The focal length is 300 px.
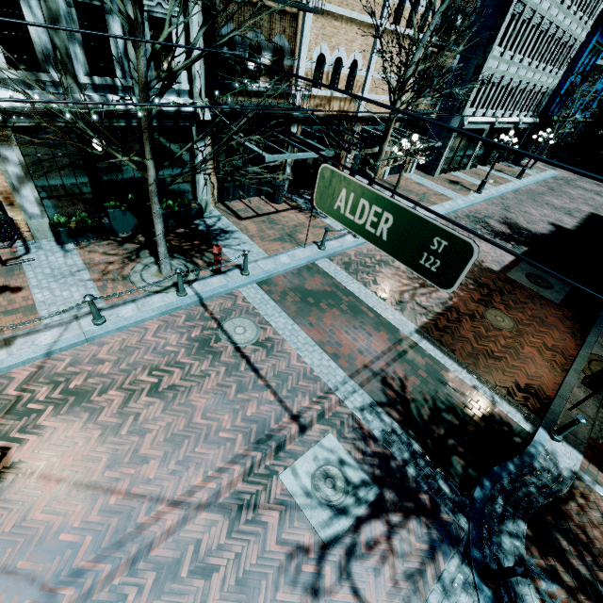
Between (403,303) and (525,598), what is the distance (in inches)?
271

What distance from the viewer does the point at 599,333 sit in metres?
10.2

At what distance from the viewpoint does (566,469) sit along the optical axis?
631 centimetres

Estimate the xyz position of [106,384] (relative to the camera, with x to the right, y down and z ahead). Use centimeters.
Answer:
(-398, 170, 616)

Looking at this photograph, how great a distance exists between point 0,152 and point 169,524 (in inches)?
366

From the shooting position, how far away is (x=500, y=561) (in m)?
5.01

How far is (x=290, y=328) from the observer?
8180 mm

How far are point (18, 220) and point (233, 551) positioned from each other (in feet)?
32.5

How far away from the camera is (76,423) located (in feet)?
18.1

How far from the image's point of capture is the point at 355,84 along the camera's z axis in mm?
13352

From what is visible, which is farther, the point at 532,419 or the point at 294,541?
the point at 532,419

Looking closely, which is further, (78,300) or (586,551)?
(78,300)

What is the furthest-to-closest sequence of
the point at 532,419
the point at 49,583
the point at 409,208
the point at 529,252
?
1. the point at 529,252
2. the point at 532,419
3. the point at 49,583
4. the point at 409,208

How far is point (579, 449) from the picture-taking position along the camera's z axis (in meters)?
6.72

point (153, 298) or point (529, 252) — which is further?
point (529, 252)

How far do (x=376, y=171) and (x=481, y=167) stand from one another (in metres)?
19.8

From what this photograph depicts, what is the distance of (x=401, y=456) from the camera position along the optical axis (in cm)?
607

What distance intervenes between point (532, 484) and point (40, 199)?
45.5 ft

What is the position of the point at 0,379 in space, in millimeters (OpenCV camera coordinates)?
(-5881, 1519, 5891)

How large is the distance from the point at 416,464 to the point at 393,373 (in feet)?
7.09

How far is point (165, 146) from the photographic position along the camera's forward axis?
979cm

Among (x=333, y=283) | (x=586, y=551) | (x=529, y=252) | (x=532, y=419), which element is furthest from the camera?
(x=529, y=252)

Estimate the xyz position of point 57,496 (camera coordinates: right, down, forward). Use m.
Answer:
(-3.80, 3.04, 4.71)
